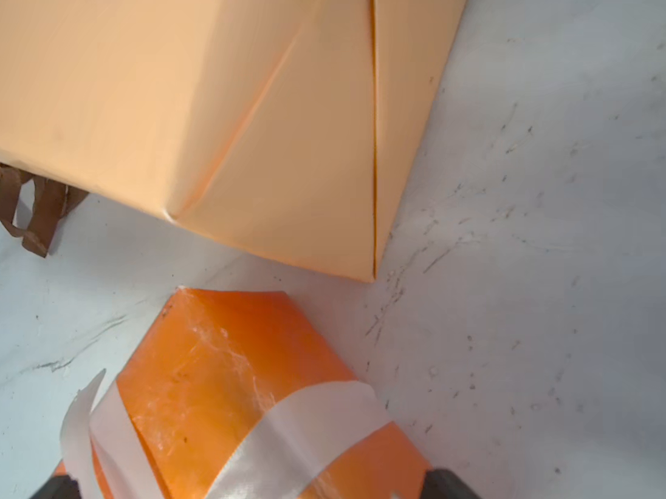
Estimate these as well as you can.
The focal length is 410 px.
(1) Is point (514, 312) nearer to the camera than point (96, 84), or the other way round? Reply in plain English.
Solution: I'd say point (96, 84).
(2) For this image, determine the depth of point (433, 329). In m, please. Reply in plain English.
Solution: Roughly 0.181 m.
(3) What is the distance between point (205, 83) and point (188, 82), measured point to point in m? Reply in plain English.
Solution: I get 0.004 m.
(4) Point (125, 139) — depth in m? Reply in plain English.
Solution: 0.087 m, roughly.
